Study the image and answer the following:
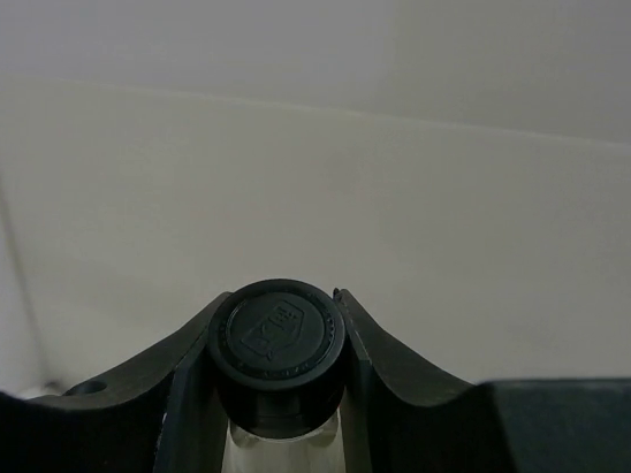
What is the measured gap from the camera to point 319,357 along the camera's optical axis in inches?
3.67

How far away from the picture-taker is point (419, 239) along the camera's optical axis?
0.433 metres

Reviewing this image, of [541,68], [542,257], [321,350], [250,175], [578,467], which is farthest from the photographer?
[250,175]

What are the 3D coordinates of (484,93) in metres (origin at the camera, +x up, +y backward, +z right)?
(0.117, -0.376, 0.138)

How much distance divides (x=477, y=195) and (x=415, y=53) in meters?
0.133

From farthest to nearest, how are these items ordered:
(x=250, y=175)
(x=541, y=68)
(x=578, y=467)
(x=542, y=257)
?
(x=250, y=175), (x=542, y=257), (x=541, y=68), (x=578, y=467)

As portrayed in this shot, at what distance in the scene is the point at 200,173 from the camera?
0.531m

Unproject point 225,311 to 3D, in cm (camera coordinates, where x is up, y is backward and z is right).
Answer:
(-1.7, -10.2, -2.0)

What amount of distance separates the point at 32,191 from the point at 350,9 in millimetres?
572

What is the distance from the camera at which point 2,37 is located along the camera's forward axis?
2.038ft

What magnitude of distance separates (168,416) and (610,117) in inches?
15.03

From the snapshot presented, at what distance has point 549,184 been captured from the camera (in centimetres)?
37.1

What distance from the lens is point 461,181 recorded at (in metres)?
0.402

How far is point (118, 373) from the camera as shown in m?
0.082

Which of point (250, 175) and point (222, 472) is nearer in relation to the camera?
point (222, 472)

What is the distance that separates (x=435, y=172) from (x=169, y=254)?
361mm

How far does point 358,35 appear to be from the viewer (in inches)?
16.15

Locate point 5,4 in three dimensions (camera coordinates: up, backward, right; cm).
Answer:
(31.4, -59.9, -41.8)

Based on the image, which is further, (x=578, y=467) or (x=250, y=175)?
(x=250, y=175)

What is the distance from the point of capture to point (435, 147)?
1.325ft

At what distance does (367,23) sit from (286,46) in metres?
0.085

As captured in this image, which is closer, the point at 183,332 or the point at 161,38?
the point at 183,332

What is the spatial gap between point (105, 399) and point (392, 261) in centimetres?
40.3
